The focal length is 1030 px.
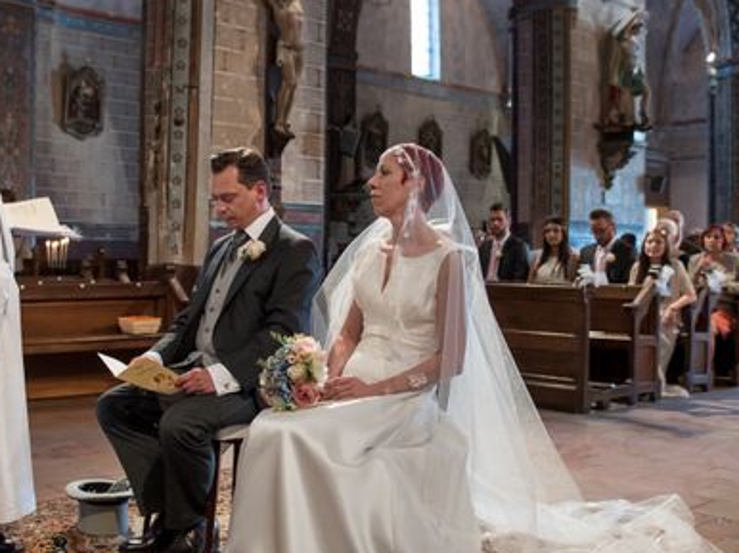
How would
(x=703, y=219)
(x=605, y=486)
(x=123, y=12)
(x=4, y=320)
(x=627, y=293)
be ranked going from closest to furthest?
(x=4, y=320) < (x=605, y=486) < (x=627, y=293) < (x=123, y=12) < (x=703, y=219)

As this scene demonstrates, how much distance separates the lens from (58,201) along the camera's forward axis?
15.6 meters

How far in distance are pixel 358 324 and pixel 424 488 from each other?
88 cm

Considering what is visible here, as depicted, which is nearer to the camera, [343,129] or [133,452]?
[133,452]

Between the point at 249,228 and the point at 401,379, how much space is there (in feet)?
2.97

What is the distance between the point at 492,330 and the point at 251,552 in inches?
54.5

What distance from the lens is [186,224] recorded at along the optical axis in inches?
351

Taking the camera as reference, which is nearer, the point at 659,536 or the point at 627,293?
the point at 659,536

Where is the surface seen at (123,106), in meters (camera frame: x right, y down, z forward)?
(-3.97, -2.75, 16.47)

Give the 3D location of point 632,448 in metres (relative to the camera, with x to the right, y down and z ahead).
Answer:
(1.65, 1.08, 6.58)

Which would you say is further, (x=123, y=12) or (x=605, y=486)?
(x=123, y=12)

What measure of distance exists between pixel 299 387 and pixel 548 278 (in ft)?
21.2

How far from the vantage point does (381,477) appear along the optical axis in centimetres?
324

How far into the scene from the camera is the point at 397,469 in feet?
10.8

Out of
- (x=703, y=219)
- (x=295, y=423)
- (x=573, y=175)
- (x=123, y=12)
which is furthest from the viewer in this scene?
(x=703, y=219)

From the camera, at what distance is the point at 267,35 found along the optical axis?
951cm

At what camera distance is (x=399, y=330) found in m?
3.80

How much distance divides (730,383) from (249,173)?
24.1 feet

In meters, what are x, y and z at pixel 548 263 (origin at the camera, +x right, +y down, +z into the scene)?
(1.67, -0.13, 9.69)

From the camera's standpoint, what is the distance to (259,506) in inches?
128

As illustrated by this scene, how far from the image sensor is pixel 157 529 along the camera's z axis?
405 cm

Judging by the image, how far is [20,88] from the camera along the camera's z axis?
1391 centimetres

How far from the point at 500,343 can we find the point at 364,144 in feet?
52.7
